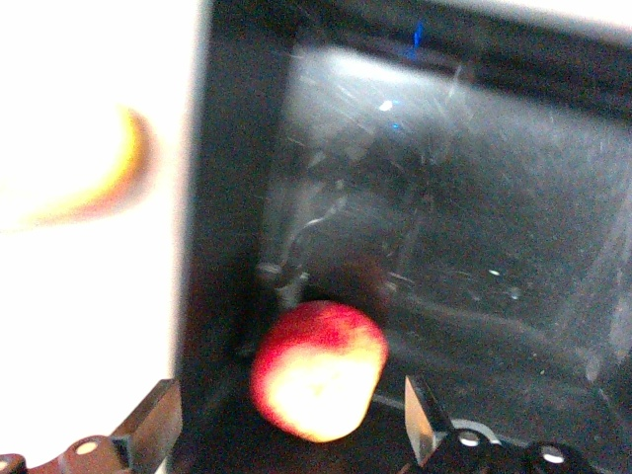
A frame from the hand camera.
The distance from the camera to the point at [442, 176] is 20.9 cm.
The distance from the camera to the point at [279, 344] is 20.9 cm.
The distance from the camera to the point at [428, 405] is 12.4 cm.
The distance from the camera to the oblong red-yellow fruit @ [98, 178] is 20.2 cm.
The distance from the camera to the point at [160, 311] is 28.9 cm.
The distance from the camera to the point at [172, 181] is 24.1 cm.
